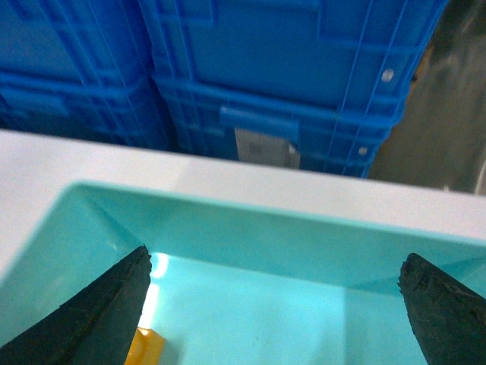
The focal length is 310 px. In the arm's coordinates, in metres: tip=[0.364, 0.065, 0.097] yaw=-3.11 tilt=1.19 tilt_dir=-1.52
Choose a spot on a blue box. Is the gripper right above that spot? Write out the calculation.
Blue box: at (339, 56)
Spot straight below the gripper: (267, 356)
Gap right in the picture ~ 0.075 m
Gap up in the picture ~ 0.243 m
Picture right, in the arm's axes = (cos(yaw), sin(yaw)) = (cos(-3.11), sin(-3.11)) = (-1.000, -0.032)
Picture up, in the arm's axes = (-sin(yaw), cos(yaw)) = (0.032, -1.000)
Move = gap right * picture right + gap up * picture up = 0.075 * (-1.000, -0.032) + 0.243 * (0.032, -1.000) = (-0.067, -0.245) m
Goal = tip + move = (0.364, 0.065) + (-0.067, -0.245) = (0.297, -0.180) m
Distance to move = sqrt((-0.067)**2 + (-0.245)**2) = 0.254 m
Lined up (within 0.02 m)? 0.254 >= 0.02, so no
